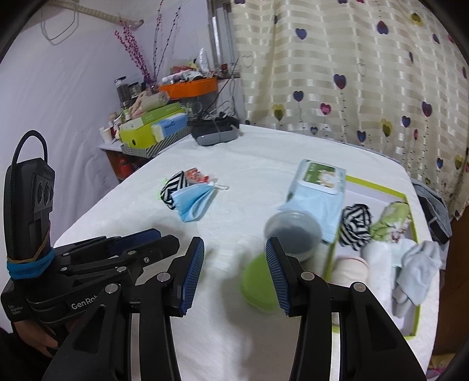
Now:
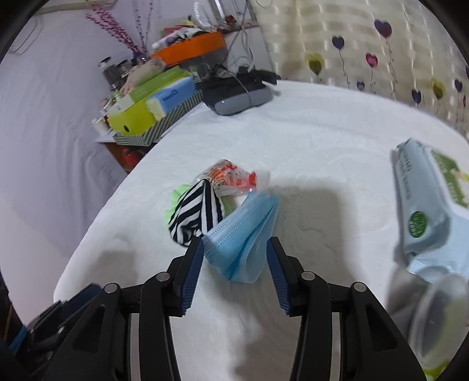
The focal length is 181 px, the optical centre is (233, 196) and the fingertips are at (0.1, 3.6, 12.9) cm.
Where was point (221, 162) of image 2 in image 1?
[192, 169]
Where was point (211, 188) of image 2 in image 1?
[183, 175]
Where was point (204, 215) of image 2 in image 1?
[178, 187]
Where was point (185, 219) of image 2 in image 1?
[169, 187]
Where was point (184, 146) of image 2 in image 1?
[173, 161]
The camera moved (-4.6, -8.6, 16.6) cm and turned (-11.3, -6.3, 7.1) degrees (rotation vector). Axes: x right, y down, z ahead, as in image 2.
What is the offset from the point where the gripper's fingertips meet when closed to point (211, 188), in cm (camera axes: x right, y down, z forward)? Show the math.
In image 1: (183, 175)
Lens distortion: small
Corrected for the turn = (183, 175) rotated by (11.3, 6.3, -7.1) degrees = (198, 144)
Parallax in y = 144 − 188 = -44 px
Pixels from centre = 144 − 196 = -52 px
Depth = (focal length × move down − pixels from centre × move ahead) ÷ parallax = (181 × (-8.6) − (-52) × 16.6) ÷ (-44) = (-1556.6 − (-863.2)) ÷ (-44) = -693.4 ÷ (-44) = 15.8 cm
Right of the camera = (x − centre x) × depth ÷ focal length = (211 − 233) × 15.8 ÷ 181 = -1.9 cm
Down from the camera = (y − centre y) × depth ÷ focal length = (188 − 196) × 15.8 ÷ 181 = -0.7 cm
Offset = (right, down, depth) − fingertips = (-1.9, -0.7, 15.8) − (0.1, 3.6, 12.9) = (-2.0, -4.3, 2.9) cm
Is that point where the fingertips would close? no
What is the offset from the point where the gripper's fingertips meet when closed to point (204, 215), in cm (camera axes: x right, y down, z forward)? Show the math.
In image 1: (178, 187)
Lens distortion: small
Corrected for the turn = (178, 187) rotated by (11.3, 6.3, -7.1) degrees = (195, 157)
Parallax in y = 157 − 215 = -58 px
Pixels from centre = 157 − 196 = -39 px
Depth = (focal length × move down − pixels from centre × move ahead) ÷ parallax = (181 × (-8.6) − (-39) × 16.6) ÷ (-58) = (-1556.6 − (-647.4)) ÷ (-58) = -909.2 ÷ (-58) = 15.7 cm
Right of the camera = (x − centre x) × depth ÷ focal length = (204 − 233) × 15.7 ÷ 181 = -2.5 cm
Down from the camera = (y − centre y) × depth ÷ focal length = (215 − 196) × 15.7 ÷ 181 = 1.6 cm
Offset = (right, down, depth) − fingertips = (-2.5, 1.6, 15.7) − (0.1, 3.6, 12.9) = (-2.6, -2.0, 2.8) cm
Is that point where the fingertips would close? no
